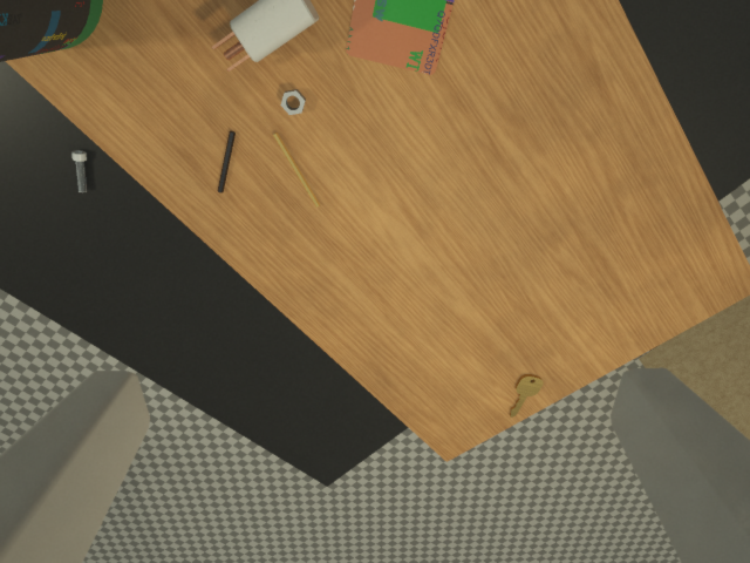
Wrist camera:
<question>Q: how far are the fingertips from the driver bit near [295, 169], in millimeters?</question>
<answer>253mm</answer>
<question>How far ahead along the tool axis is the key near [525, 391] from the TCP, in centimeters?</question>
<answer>25.3cm</answer>
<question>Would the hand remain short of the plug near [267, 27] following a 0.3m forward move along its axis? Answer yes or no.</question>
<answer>no</answer>
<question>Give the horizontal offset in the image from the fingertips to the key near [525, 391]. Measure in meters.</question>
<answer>right by 0.124m</answer>
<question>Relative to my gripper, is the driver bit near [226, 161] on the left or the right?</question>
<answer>left</answer>
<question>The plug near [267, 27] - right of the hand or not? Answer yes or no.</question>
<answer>no</answer>
